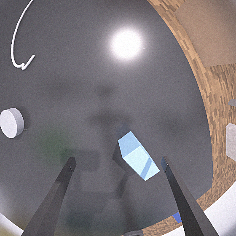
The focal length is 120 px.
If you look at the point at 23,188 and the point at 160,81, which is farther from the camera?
the point at 23,188

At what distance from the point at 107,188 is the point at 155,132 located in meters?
0.170

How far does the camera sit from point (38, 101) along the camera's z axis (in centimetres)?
17.8

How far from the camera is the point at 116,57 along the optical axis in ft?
0.576

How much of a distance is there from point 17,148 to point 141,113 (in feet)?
0.952

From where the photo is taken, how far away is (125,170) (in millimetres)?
228

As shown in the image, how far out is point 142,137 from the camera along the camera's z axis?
0.699 feet

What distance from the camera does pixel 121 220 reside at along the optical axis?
0.282 m

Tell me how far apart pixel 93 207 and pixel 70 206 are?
71 millimetres

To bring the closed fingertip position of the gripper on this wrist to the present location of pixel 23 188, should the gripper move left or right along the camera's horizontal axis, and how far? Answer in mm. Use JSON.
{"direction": "left", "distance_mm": 292}

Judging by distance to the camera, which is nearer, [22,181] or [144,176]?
[144,176]

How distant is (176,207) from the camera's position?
0.987 feet

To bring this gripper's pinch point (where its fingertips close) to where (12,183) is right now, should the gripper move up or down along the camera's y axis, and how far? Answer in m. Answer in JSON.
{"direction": "down", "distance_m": 0.157}

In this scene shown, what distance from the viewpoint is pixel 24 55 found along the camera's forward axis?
15.1 centimetres

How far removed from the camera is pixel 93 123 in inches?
7.78

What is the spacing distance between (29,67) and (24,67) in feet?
0.035

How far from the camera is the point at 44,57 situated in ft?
0.526

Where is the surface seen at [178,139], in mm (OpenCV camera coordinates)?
(130, 46, 224)

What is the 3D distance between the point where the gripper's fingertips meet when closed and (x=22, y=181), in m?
0.317

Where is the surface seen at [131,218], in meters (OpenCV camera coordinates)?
(0.045, 0.343, 0.284)

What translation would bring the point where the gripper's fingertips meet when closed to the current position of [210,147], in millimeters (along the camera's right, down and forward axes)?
(260, 33, 122)

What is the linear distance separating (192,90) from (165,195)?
0.296 metres

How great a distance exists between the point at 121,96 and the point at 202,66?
55.97 inches

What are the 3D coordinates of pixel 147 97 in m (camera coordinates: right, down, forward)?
(0.052, -0.036, 0.197)

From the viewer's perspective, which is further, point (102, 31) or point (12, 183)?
point (12, 183)
